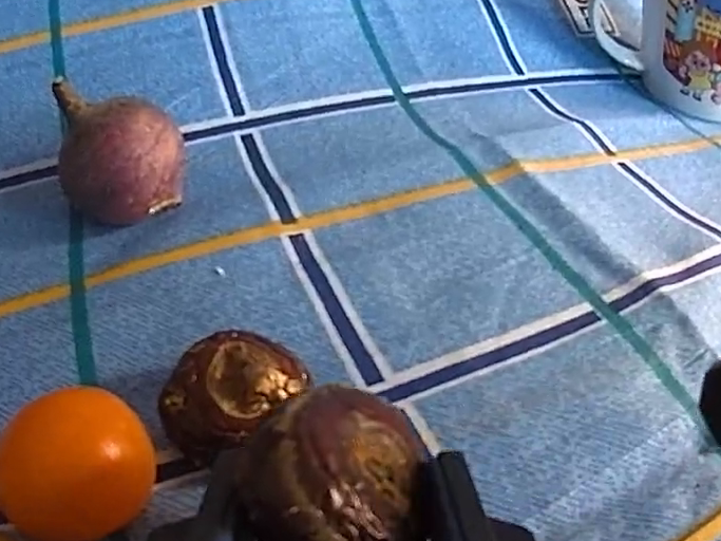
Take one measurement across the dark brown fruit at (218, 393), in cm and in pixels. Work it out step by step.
Physical span ≈ 3.5 cm
Opposite edges: (169, 437), (276, 343)
Span in the image = sqrt((276 - 169)^2 + (437 - 343)^2) = 142 px
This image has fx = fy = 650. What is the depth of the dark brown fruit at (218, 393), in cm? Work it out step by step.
Depth = focal length * physical span / span in the image = 650 * 3.5 / 142 = 16.0 cm
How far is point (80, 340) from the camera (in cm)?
18.6
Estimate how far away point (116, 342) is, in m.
0.186
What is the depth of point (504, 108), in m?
0.302
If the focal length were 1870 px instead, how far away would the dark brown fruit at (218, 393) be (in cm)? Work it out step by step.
Depth = focal length * physical span / span in the image = 1870 * 3.5 / 142 = 46.1 cm
